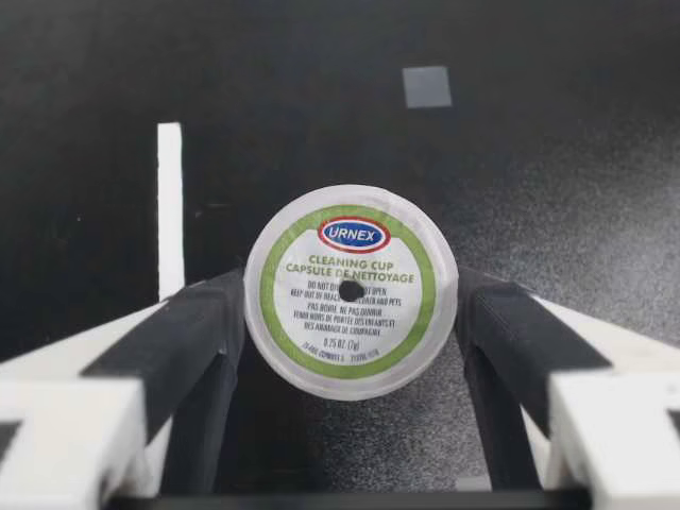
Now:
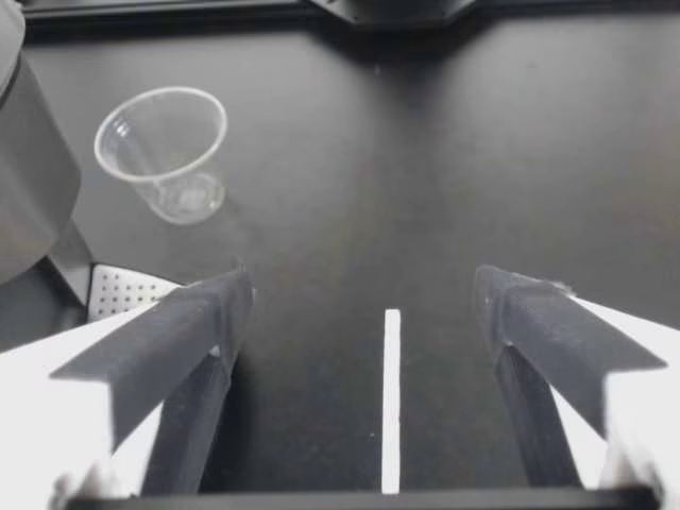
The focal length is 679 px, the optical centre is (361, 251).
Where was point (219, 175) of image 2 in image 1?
out of view
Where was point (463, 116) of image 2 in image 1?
out of view
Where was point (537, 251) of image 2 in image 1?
[435, 29]
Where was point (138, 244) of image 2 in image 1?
out of view
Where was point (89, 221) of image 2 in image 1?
out of view
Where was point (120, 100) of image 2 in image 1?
out of view
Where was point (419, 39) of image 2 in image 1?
out of view
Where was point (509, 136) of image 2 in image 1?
out of view
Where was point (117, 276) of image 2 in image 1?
out of view
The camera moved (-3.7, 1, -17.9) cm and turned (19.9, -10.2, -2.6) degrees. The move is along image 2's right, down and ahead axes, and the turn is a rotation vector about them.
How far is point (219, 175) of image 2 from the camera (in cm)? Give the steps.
In image 1: out of view, so can't triangulate
Depth by eye ≈ 49.5 cm
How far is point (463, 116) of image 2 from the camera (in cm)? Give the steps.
In image 1: out of view, so can't triangulate
Depth by eye ≈ 55.0 cm
